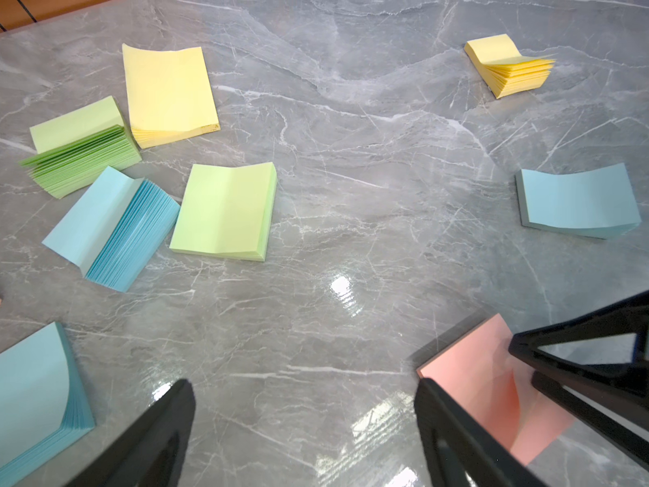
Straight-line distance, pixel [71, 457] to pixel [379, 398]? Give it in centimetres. 20.7 centimeters
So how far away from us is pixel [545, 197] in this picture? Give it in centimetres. 25.9 centimeters
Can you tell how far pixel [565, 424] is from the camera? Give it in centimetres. 20.2 centimeters
